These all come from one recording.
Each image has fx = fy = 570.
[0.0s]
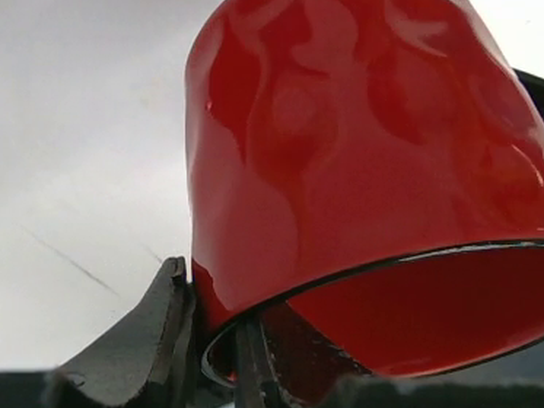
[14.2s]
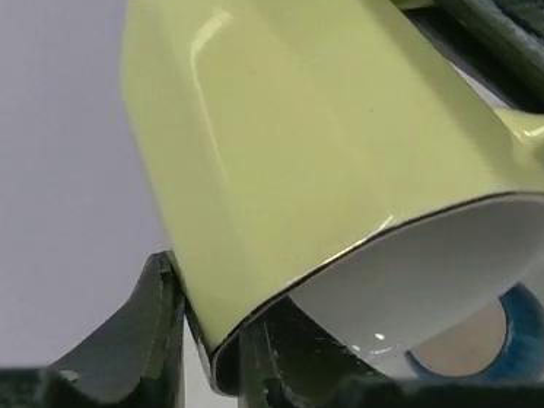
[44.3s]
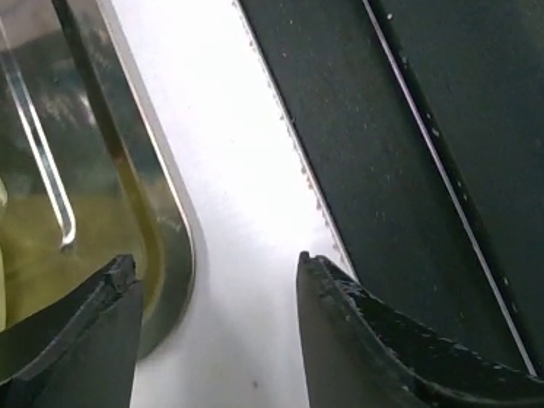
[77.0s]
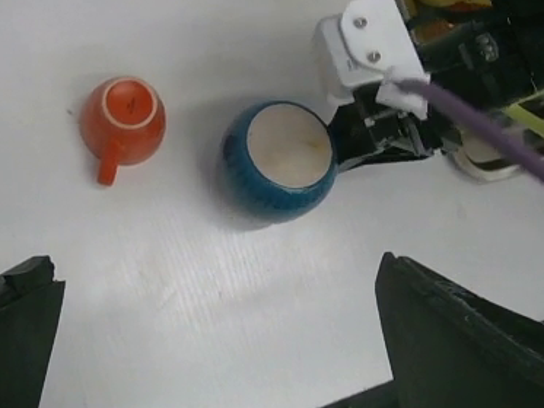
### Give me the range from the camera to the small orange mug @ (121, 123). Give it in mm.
382

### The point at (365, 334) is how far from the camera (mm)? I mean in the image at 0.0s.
157

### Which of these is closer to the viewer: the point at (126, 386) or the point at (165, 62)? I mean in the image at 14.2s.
point at (126, 386)

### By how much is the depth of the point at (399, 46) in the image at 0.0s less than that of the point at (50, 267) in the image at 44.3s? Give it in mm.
76

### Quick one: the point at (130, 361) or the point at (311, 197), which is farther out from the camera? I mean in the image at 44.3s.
point at (311, 197)

